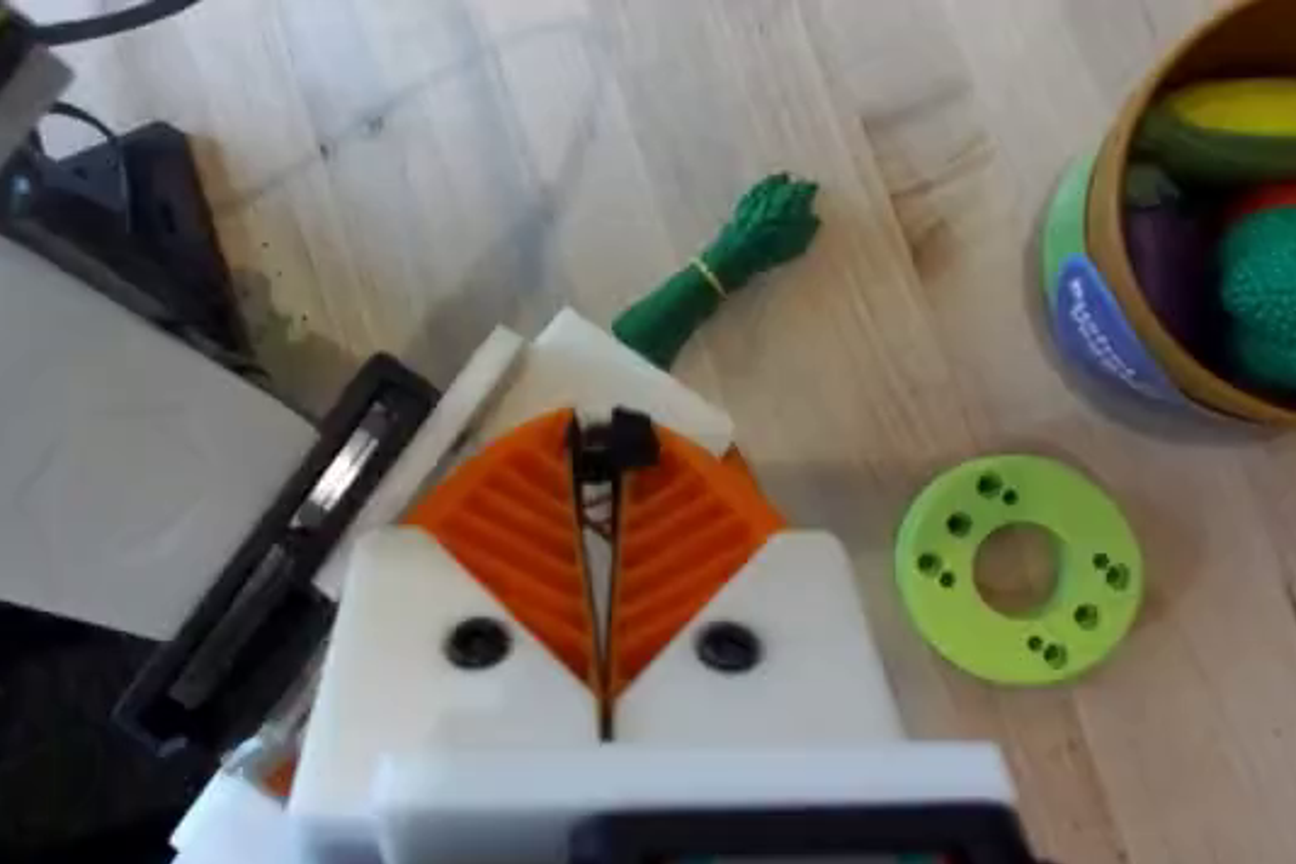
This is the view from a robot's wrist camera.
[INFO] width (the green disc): 8.9 centimeters
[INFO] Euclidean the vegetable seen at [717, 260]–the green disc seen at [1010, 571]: 17.2 centimeters
